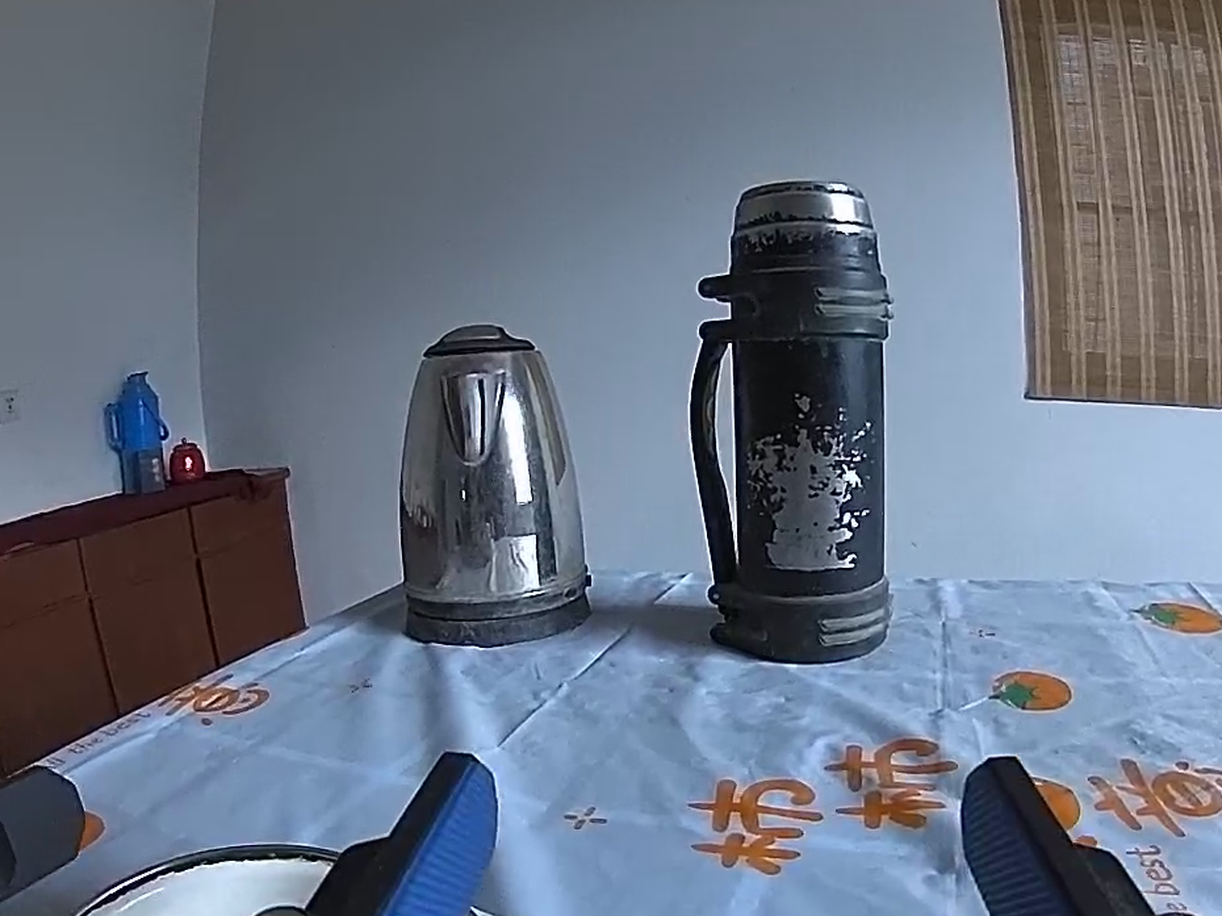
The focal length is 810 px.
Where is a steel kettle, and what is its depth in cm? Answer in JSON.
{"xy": [493, 535], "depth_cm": 61.7}
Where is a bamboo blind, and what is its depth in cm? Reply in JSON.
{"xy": [1216, 84], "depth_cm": 140.9}
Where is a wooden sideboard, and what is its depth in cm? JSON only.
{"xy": [99, 648], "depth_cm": 161.0}
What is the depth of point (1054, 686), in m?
0.492
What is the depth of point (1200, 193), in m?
1.496
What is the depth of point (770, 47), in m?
1.641
